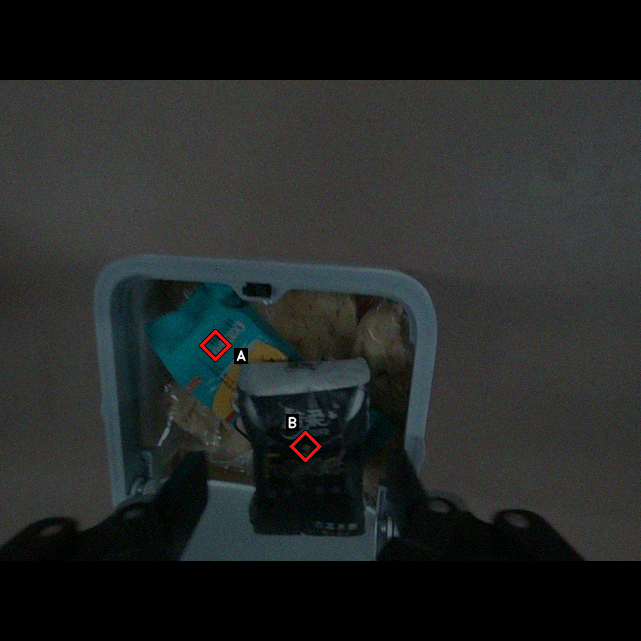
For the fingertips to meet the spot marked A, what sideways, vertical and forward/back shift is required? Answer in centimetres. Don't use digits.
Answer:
left by four centimetres, up by five centimetres and forward by two centimetres
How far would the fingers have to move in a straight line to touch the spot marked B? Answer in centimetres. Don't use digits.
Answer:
two centimetres
